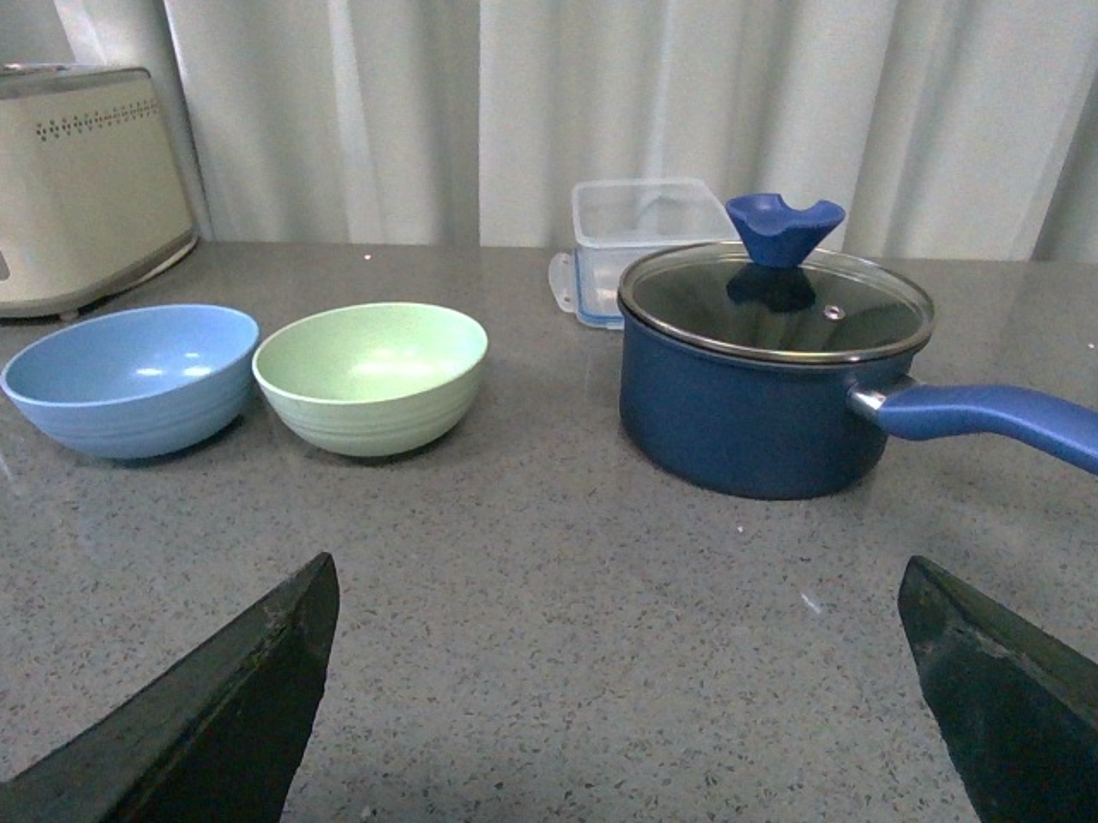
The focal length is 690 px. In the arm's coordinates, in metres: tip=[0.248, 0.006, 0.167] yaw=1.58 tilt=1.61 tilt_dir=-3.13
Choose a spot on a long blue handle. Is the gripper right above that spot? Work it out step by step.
Long blue handle: at (1050, 424)
Going straight down, the gripper lands: below the picture
Error right in the picture ~ 0.179 m
Error up in the picture ~ 0.147 m
Picture right, in the arm's axes = (cos(yaw), sin(yaw)) = (cos(1.58), sin(1.58)) = (-0.009, 1.000)
Picture up, in the arm's axes = (-sin(yaw), cos(yaw)) = (-1.000, -0.009)
Move = error right * picture right + error up * picture up = 0.179 * (-0.009, 1.000) + 0.147 * (-1.000, -0.009) = (-0.149, 0.178) m
Goal = tip + move = (0.248, 0.006) + (-0.149, 0.178) = (0.099, 0.184) m
Length of the move = sqrt((-0.149)**2 + 0.178**2) = 0.232 m
Lined up (within 0.02 m)? 0.232 >= 0.02, so no
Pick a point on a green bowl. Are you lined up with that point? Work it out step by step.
Green bowl: at (374, 378)
Going straight down, the gripper lands: below the picture
Error right in the picture ~ -0.129 m
Error up in the picture ~ 0.339 m
Picture right, in the arm's axes = (cos(yaw), sin(yaw)) = (cos(1.58), sin(1.58)) = (-0.009, 1.000)
Picture up, in the arm's axes = (-sin(yaw), cos(yaw)) = (-1.000, -0.009)
Move = error right * picture right + error up * picture up = -0.129 * (-0.009, 1.000) + 0.339 * (-1.000, -0.009) = (-0.338, -0.132) m
Goal = tip + move = (0.248, 0.006) + (-0.338, -0.132) = (-0.090, -0.126) m
Length of the move = sqrt((-0.338)**2 + (-0.132)**2) = 0.363 m
Lined up (within 0.02 m)? 0.363 >= 0.02, so no
